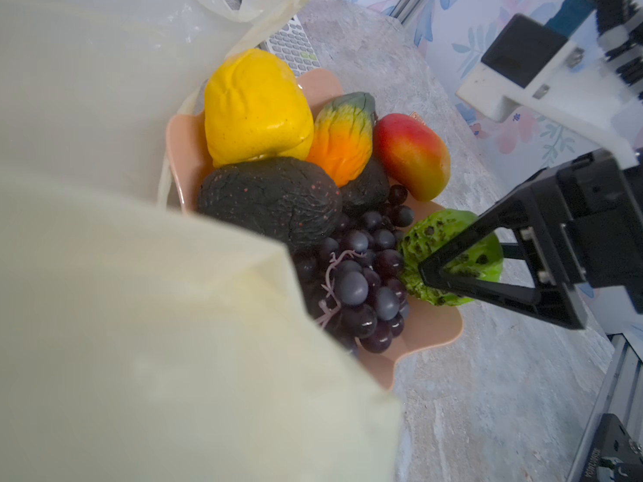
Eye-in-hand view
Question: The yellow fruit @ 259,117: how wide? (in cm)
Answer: 6.3 cm

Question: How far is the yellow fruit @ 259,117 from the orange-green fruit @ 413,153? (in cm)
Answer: 15.3 cm

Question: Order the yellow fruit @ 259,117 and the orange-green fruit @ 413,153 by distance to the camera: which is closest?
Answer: the yellow fruit

